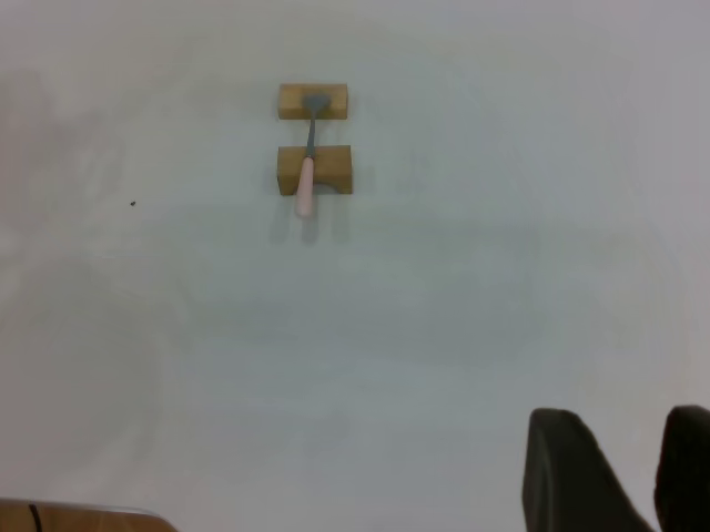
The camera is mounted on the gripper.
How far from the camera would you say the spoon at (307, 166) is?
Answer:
Around 52.5 cm.
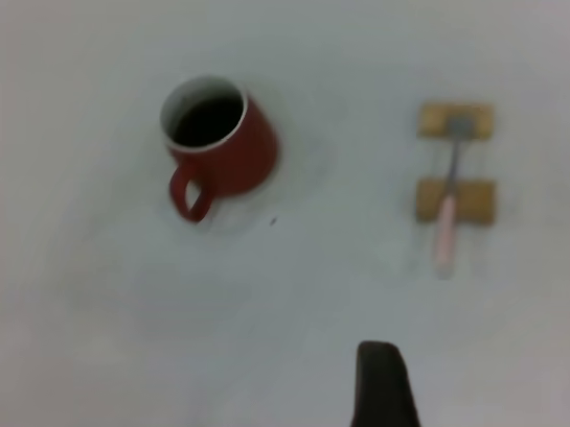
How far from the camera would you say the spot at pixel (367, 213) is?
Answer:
Around 53.9 cm.
